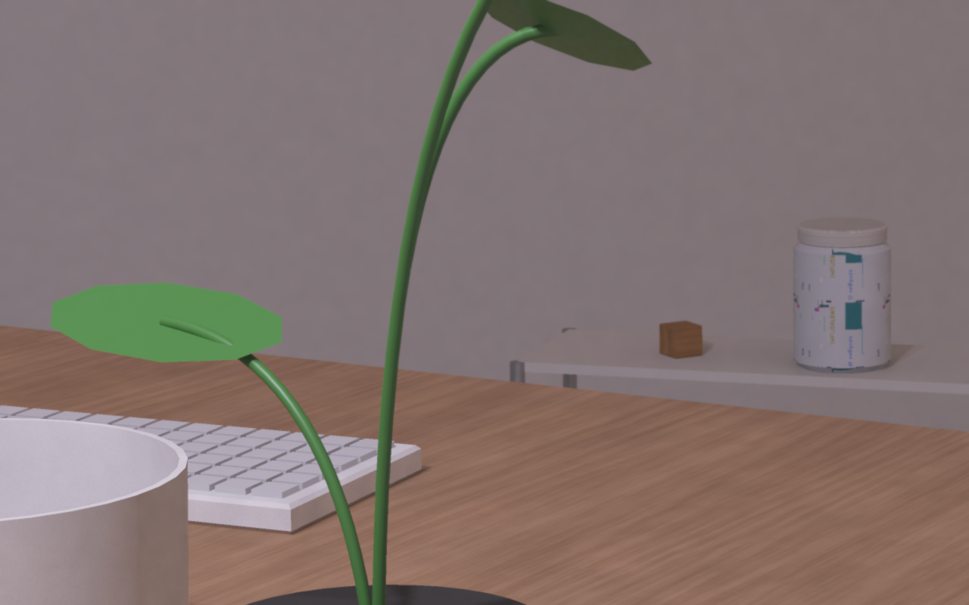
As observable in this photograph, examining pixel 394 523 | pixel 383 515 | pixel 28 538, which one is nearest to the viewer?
pixel 383 515

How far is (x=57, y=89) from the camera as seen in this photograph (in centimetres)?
450.4

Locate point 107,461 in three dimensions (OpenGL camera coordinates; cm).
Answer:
(-14.6, -6.2, -128.6)

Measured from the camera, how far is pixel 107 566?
116.6 centimetres

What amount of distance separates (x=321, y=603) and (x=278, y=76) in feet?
11.96

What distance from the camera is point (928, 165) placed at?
5.16 meters

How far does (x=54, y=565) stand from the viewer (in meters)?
1.15

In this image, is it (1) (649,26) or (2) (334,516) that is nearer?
(2) (334,516)

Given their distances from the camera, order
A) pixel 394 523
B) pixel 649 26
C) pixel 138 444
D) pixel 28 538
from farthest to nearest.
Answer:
pixel 649 26
pixel 394 523
pixel 138 444
pixel 28 538

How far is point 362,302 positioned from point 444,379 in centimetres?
293.8

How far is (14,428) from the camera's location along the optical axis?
1.30 meters

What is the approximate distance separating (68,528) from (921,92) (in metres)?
4.08

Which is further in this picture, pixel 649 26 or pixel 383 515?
pixel 649 26

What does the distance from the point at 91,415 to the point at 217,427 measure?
7.6cm

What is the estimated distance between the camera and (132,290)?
1.07 metres

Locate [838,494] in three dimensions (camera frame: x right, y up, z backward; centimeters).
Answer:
(16.5, -9.0, -155.0)

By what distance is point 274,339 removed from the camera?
40.25 inches

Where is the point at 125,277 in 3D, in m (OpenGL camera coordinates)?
(-0.496, 0.034, -4.591)

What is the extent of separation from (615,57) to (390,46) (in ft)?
12.46

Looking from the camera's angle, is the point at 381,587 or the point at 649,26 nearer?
the point at 381,587

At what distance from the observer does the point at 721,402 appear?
198.99 inches

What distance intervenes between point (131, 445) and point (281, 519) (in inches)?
8.93

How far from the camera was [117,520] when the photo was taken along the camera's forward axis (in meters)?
1.17
